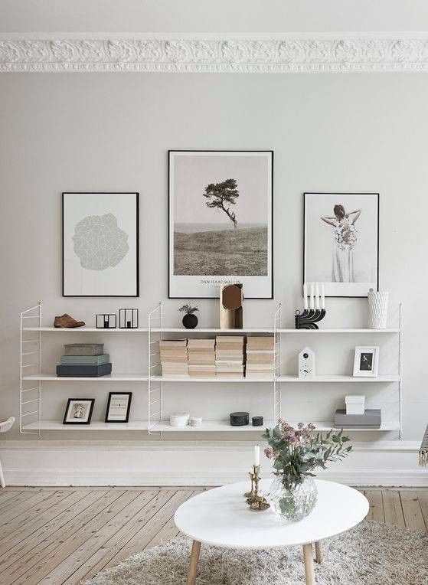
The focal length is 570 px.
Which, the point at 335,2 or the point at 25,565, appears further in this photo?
the point at 335,2

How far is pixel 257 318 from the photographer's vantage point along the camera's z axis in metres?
4.16

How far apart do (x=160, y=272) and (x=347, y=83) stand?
1949 millimetres

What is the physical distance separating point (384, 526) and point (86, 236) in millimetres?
2754

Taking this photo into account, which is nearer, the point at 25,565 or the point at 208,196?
the point at 25,565

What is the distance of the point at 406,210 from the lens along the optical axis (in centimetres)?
413

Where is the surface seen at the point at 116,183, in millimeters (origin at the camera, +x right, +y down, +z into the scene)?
(-718, -806, 4199)

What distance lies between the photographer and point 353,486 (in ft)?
13.3

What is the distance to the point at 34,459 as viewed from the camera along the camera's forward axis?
4.16 metres

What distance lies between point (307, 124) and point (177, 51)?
1.08 metres

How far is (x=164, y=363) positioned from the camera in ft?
13.3

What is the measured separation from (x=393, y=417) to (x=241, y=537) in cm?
226

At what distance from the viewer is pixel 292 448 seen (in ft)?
7.93

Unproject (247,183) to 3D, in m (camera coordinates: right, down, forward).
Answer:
(0.25, -0.80, 4.16)

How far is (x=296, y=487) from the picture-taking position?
239 centimetres

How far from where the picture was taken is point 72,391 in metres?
4.21

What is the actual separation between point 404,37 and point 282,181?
130cm

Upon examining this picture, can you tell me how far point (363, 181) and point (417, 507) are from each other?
2.25 m

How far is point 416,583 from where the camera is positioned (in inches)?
103

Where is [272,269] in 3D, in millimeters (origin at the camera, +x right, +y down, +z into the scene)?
(425, -171, 4152)

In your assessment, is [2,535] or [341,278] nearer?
[2,535]
